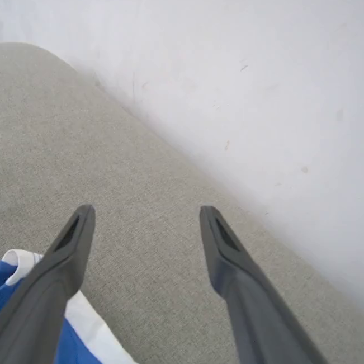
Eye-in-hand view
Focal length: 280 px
Query: Judging by depth only, is the spot at x=144, y=22 nearer to the viewer than the spot at x=155, y=206?
Result: no
Query: How much distance separates the camera from the spot at x=84, y=233?
Result: 3.6 inches
Query: I want to know how far the spot at x=316, y=0 is from the camera.
Result: 12.3 inches
Query: Camera-to-spot at x=170, y=354 range?
Result: 9.2 inches
